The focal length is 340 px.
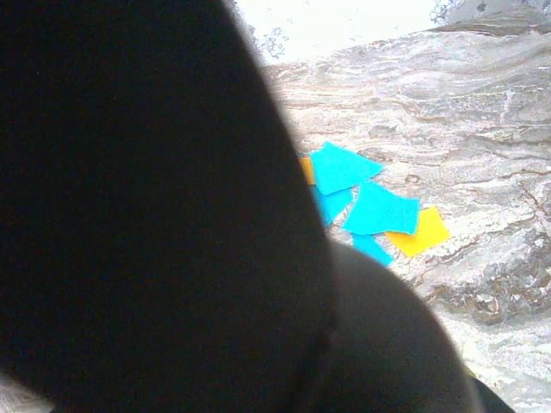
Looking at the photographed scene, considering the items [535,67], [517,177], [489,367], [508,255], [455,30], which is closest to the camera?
[489,367]

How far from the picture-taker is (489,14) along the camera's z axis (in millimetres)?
473

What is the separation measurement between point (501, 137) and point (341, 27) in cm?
26.9

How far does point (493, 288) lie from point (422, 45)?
1.165 ft

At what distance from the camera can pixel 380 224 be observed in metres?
0.322

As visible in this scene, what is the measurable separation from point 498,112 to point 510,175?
91mm

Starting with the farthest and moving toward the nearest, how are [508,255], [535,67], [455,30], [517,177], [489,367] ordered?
1. [455,30]
2. [535,67]
3. [517,177]
4. [508,255]
5. [489,367]

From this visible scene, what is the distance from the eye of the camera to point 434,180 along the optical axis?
0.341 m

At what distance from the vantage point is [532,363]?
23.7 centimetres

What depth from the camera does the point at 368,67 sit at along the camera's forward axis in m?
0.467

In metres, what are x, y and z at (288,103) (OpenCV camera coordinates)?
(0.017, -0.141, 0.460)

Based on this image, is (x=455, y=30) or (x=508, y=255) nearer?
(x=508, y=255)

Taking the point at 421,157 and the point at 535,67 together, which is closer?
the point at 421,157

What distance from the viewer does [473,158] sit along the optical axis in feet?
1.130

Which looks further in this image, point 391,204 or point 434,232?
point 391,204

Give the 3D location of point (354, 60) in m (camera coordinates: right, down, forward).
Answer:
(0.112, -0.211, 0.483)

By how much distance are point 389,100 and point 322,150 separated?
11.4cm

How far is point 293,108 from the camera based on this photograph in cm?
45.2

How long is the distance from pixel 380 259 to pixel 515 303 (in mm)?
106

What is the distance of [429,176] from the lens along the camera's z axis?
34.5 centimetres

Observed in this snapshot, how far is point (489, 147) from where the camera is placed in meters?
0.348

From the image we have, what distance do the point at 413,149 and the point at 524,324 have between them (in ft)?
0.644

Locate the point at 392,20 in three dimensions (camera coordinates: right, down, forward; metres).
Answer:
(0.165, -0.267, 0.476)
